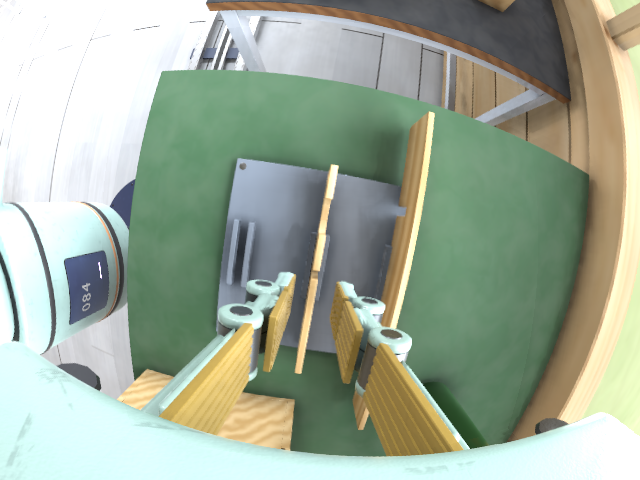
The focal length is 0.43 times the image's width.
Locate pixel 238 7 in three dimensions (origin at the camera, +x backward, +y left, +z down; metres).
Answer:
(-0.315, 0.127, -0.364)

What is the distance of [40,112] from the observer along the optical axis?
3.252 feet

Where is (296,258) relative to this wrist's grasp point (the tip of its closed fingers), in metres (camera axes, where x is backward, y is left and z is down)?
(-0.099, 0.020, -0.028)

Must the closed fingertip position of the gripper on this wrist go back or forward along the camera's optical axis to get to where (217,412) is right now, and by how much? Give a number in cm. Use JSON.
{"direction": "back", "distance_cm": 11.8}

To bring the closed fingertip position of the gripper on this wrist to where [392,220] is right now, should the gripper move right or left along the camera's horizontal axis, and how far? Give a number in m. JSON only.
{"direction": "right", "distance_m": 0.083}

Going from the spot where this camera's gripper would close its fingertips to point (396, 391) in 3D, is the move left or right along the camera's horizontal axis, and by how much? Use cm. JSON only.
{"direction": "right", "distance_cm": 3.3}

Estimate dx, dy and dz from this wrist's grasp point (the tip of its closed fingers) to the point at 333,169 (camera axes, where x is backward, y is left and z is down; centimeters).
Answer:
(-3.5, -1.7, -10.7)

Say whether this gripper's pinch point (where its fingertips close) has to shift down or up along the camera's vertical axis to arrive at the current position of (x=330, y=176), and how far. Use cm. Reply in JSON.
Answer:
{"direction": "up", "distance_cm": 10.1}

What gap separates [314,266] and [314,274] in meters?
0.021

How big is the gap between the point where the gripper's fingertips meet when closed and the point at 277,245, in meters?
0.113

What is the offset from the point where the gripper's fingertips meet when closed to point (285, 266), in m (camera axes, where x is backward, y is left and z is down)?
(-0.100, 0.032, -0.020)

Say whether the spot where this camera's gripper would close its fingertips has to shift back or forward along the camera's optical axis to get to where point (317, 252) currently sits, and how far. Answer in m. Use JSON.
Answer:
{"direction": "forward", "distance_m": 0.042}

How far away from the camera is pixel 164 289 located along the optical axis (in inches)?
11.93

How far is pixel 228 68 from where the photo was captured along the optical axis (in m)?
1.018

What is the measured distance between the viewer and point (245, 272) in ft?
0.931

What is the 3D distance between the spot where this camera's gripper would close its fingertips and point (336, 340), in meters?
0.033

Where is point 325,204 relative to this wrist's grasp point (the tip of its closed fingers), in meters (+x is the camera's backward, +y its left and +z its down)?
(-0.061, -0.010, -0.081)

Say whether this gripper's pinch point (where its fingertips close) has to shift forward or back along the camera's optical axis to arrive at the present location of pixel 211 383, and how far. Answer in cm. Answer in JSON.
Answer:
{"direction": "back", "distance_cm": 12.5}

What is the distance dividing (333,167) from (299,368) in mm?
188

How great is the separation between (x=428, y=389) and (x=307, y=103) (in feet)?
1.234
